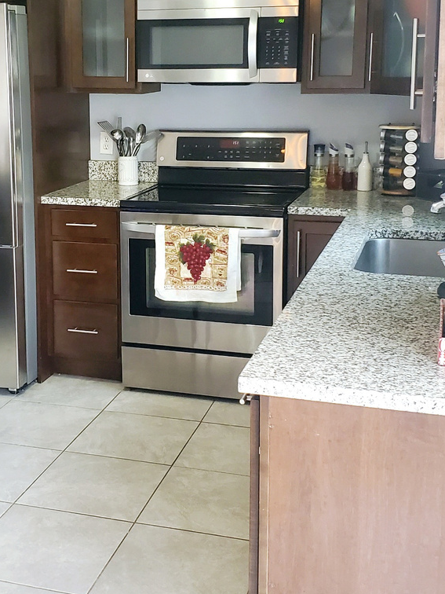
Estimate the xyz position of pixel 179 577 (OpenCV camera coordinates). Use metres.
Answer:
(-0.13, 0.80, 2.60)

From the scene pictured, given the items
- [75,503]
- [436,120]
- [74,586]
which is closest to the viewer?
[436,120]

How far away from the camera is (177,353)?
12.9 feet

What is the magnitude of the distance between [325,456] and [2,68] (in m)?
2.47

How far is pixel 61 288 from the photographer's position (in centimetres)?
404

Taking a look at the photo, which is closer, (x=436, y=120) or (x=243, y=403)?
(x=436, y=120)

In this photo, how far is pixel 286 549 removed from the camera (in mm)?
1794

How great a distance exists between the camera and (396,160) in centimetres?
393

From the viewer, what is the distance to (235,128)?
4295mm

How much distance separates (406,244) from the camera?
128 inches

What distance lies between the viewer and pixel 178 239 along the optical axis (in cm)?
375

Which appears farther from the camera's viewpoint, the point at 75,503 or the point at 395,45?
the point at 395,45

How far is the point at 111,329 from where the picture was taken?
13.2ft

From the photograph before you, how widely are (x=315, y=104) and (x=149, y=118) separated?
0.85 m

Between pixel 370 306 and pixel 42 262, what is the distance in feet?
6.91

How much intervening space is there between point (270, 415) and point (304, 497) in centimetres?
17

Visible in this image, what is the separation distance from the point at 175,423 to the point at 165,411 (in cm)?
14

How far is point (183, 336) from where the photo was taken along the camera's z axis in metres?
3.89

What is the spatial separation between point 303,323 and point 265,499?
1.50 feet

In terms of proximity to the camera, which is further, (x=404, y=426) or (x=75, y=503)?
(x=75, y=503)

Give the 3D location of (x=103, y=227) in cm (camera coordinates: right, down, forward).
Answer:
(-53, -31, 391)

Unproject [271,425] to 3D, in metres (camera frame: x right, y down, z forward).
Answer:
(0.09, 0.25, 1.75)

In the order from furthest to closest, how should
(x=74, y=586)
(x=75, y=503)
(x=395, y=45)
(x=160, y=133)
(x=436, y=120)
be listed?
(x=160, y=133)
(x=395, y=45)
(x=75, y=503)
(x=74, y=586)
(x=436, y=120)
